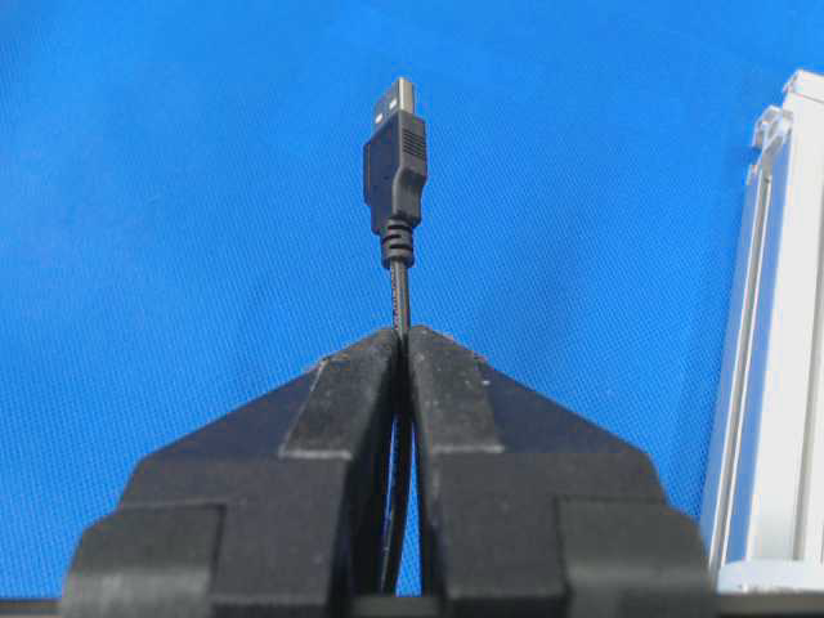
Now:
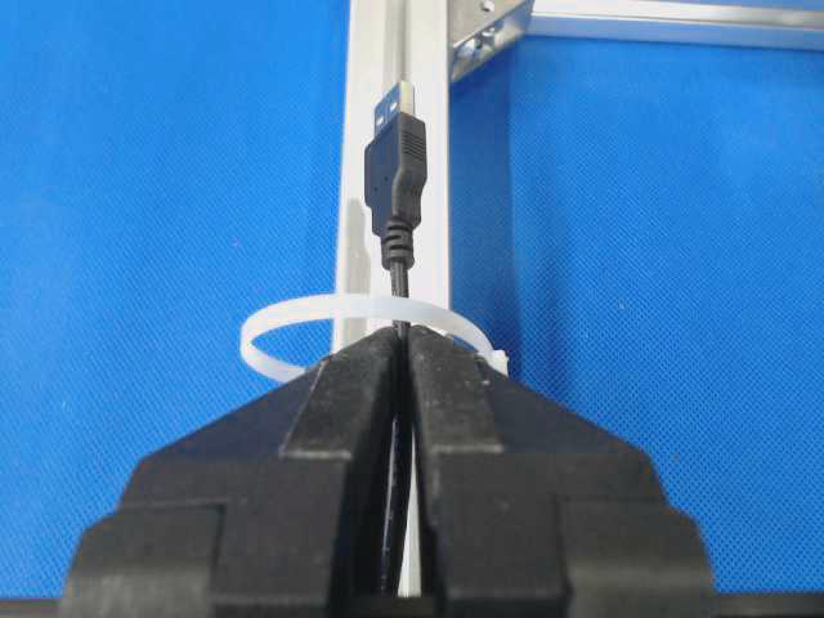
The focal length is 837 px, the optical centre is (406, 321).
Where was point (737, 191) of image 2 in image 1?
out of view
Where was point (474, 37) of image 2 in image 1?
out of view
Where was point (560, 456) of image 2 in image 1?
on the gripper
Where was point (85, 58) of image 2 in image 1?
[484, 125]
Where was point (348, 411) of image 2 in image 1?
on the gripper
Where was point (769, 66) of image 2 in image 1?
out of view
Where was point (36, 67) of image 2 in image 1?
[434, 122]
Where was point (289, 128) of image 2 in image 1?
[681, 258]
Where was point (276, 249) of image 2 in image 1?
[655, 390]
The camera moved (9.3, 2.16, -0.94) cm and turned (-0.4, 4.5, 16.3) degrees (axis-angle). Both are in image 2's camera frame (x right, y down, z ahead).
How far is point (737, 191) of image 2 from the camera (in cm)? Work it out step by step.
Match in image 1: out of view, so can't triangulate
Depth ≈ 26.6 cm
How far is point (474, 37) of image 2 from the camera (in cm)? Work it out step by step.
Match in image 1: out of view, so can't triangulate
Depth ≈ 25.9 cm
